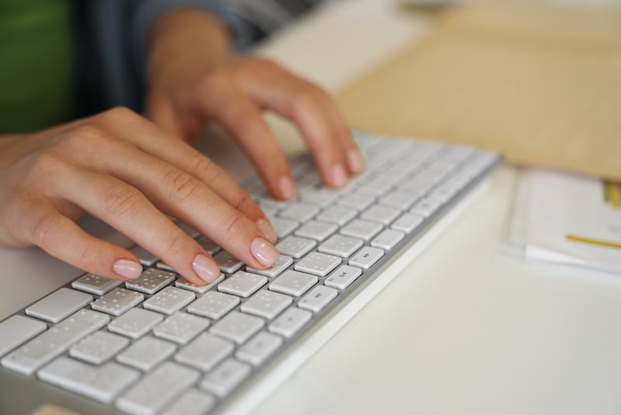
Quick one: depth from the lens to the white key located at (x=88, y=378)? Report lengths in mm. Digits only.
292
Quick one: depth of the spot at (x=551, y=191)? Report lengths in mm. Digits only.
424
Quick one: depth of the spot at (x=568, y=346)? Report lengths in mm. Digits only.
326
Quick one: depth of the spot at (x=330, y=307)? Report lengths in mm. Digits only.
322
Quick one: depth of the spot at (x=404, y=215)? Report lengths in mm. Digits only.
383
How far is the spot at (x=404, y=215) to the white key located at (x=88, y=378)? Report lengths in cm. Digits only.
14.8
